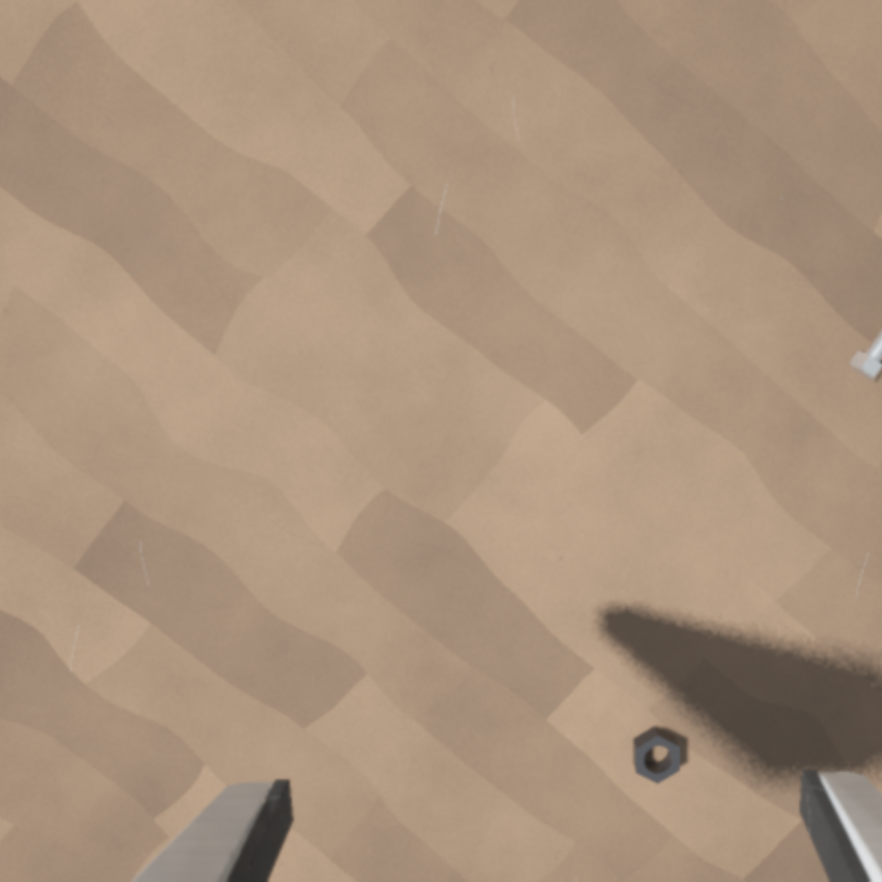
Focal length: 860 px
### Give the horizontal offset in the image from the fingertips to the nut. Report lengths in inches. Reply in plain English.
From here, 1.3 inches to the right.

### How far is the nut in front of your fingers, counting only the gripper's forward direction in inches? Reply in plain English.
The nut: 4.2 inches.

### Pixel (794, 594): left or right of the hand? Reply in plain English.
Hmm, right.

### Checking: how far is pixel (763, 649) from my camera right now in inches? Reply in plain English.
Close to 10.1 inches.

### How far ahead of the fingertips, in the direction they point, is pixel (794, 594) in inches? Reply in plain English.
Roughly 4.7 inches.

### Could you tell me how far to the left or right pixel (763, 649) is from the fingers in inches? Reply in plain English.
2.5 inches to the right, roughly.

